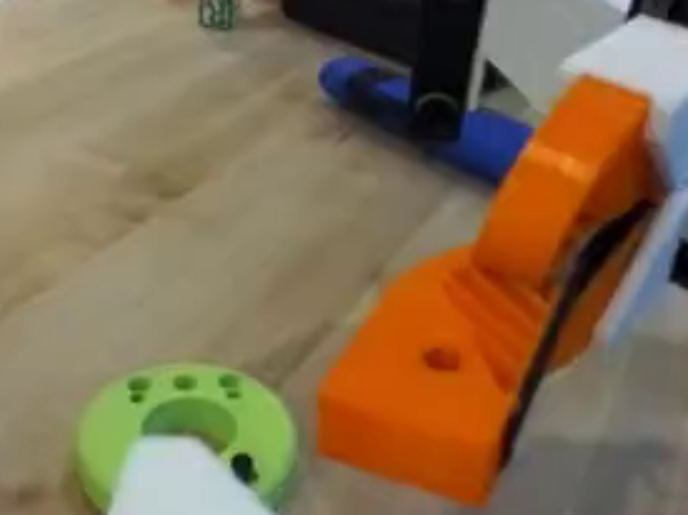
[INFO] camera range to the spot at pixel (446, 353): 7.7 inches
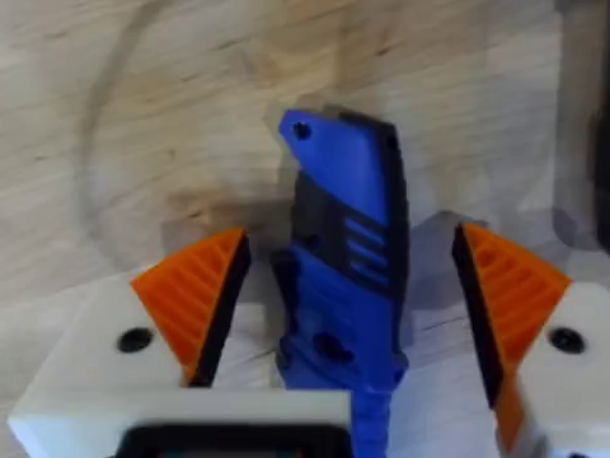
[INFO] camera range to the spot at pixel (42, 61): 7.5 inches
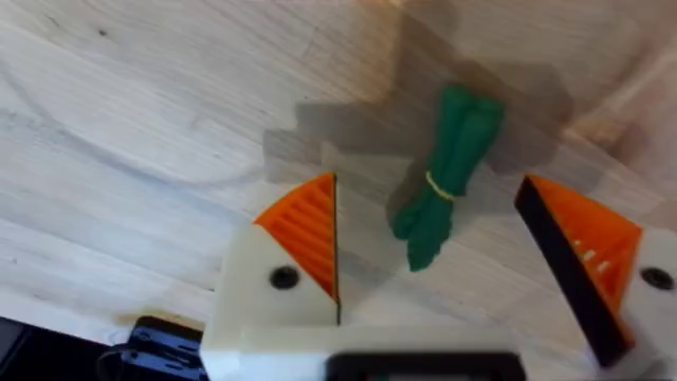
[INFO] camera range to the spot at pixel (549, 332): 10.6 inches
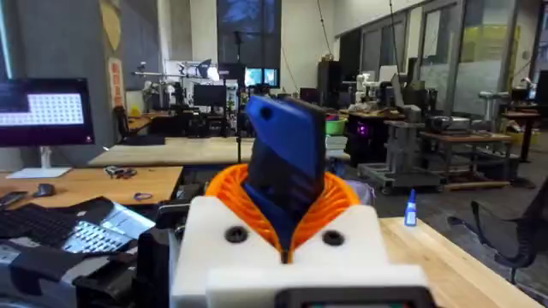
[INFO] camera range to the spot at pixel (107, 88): 110.0 inches
